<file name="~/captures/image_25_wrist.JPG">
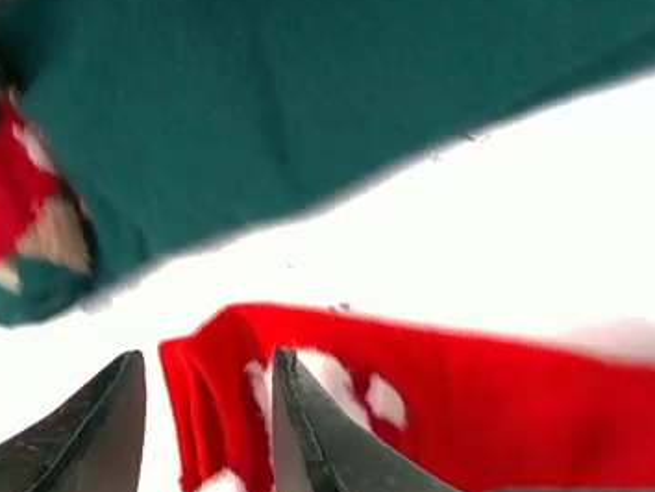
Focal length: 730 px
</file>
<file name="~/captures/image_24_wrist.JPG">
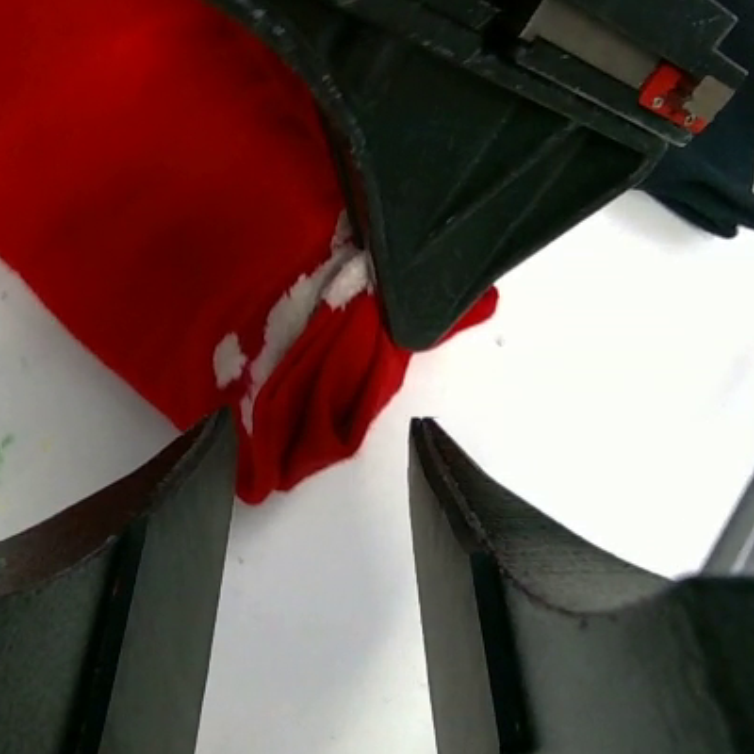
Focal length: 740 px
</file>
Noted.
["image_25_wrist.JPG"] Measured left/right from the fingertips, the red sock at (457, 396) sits 5.7 cm right.
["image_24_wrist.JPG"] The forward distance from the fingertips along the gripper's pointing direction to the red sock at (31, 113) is 5.4 cm.
